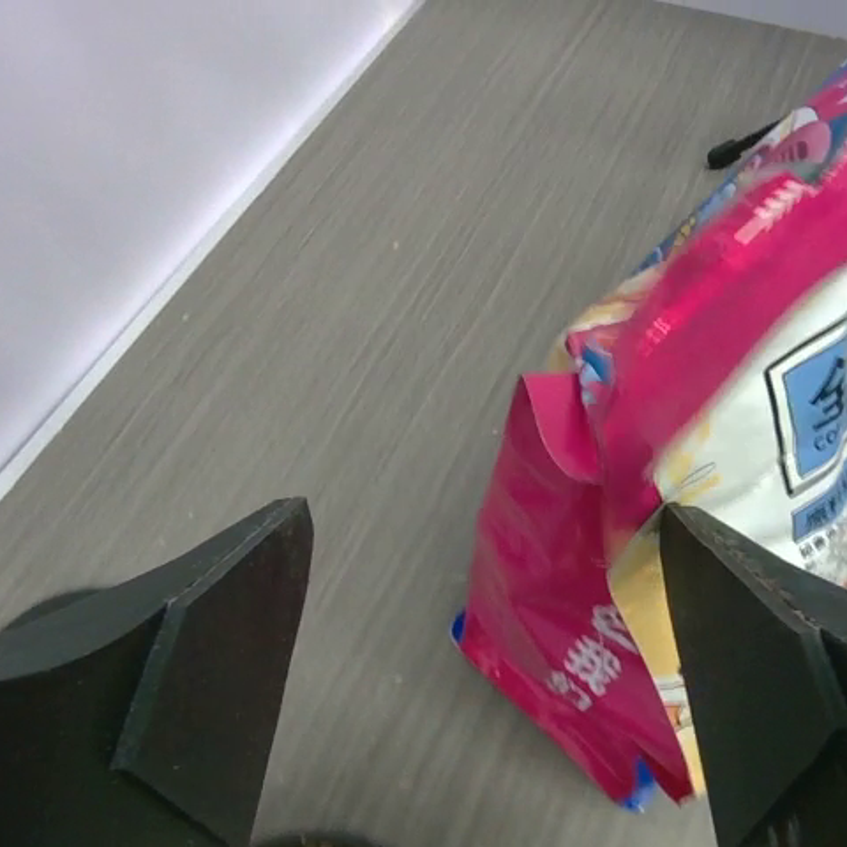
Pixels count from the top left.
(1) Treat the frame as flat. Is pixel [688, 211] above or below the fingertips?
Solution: In the frame, pixel [688, 211] is above the fingertips.
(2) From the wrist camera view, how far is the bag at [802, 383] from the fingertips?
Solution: The bag at [802, 383] is 6.7cm away.
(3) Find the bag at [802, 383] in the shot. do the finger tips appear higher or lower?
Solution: In the shot, the finger tips appear lower than the bag at [802, 383].
